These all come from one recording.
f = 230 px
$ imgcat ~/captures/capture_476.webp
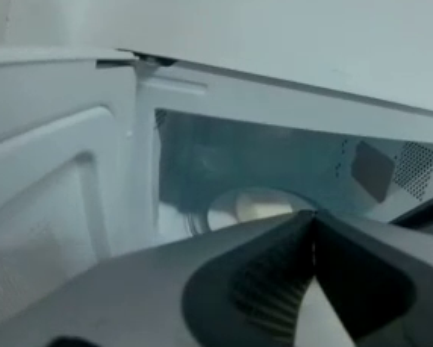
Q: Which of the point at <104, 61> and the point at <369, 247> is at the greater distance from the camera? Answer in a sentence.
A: Comparing the point at <369, 247> and the point at <104, 61>, the more distant object is the point at <104, 61>.
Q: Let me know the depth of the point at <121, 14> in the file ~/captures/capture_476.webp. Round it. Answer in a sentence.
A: The distance from the camera to the point at <121, 14> in the file ~/captures/capture_476.webp is 17 inches.
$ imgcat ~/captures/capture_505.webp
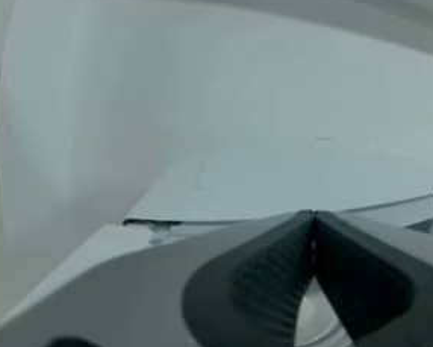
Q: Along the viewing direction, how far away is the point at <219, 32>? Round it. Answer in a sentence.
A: The point at <219, 32> sits 18 inches from the camera.
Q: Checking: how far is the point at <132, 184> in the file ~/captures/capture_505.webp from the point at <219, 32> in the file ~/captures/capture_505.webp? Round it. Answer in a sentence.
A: The distance from the point at <132, 184> in the file ~/captures/capture_505.webp to the point at <219, 32> in the file ~/captures/capture_505.webp is 15 inches.
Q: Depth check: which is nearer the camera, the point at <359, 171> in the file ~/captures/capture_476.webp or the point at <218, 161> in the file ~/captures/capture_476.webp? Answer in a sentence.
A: From the camera's viewpoint, the closer of the point at <359, 171> in the file ~/captures/capture_476.webp and the point at <218, 161> in the file ~/captures/capture_476.webp is the point at <359, 171> in the file ~/captures/capture_476.webp.
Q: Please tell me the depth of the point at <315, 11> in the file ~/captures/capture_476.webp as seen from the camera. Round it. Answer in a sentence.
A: The estimated depth of the point at <315, 11> in the file ~/captures/capture_476.webp from the camera is 15 inches.
